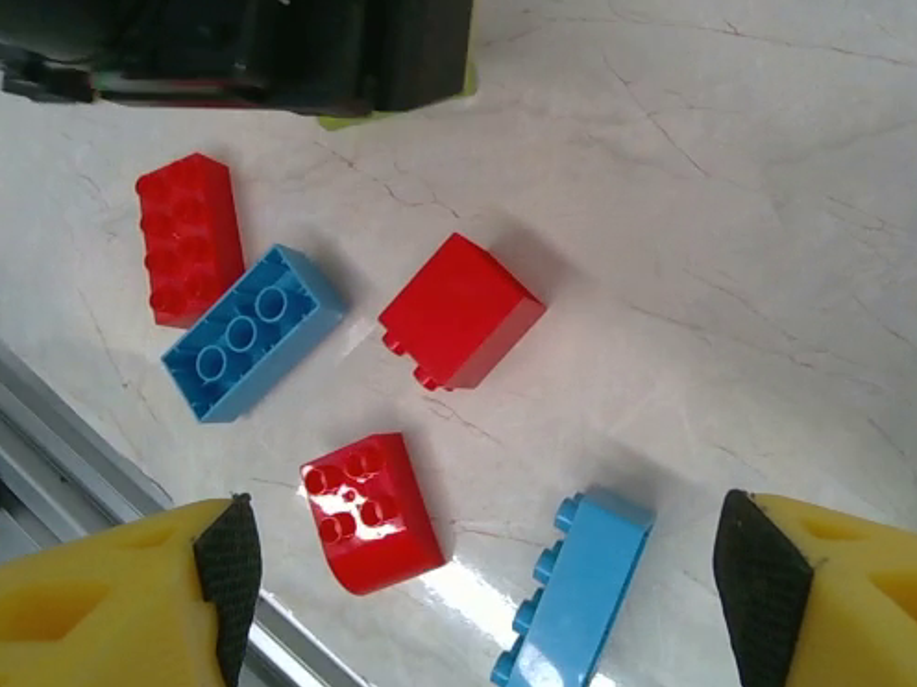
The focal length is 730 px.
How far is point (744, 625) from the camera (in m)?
0.085
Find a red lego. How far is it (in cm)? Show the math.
Location: (464, 313)
Edges: (416, 362), (502, 268)
Apparent span = √((502 − 416)² + (362 − 268)²) = 127 px
Physical span ≈ 4.0 cm
Distance = focal length × physical span ÷ apparent span = 730 × 4.0 ÷ 127 = 23.0 cm
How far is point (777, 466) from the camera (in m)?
0.216
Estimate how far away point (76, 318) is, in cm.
31.7
